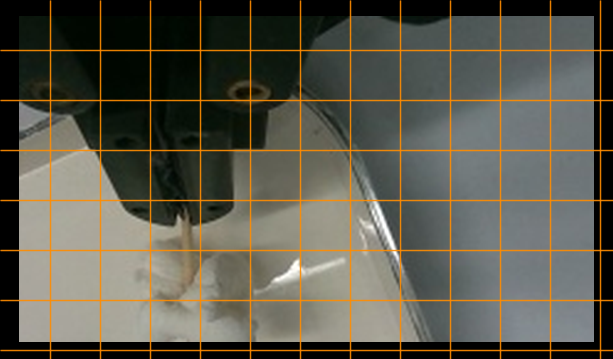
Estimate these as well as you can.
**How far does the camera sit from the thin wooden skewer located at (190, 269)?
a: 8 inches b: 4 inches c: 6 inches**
b

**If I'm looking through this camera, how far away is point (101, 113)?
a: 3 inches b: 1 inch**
a

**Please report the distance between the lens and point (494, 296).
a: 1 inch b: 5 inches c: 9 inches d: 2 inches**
b

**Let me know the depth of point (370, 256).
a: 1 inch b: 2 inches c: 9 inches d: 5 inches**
d

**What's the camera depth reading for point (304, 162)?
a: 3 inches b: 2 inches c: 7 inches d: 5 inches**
d

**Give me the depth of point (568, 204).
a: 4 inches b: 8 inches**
a

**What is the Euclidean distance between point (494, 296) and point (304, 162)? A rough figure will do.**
2 inches.

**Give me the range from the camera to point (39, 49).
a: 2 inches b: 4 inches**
a

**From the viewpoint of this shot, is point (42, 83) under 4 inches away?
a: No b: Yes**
b

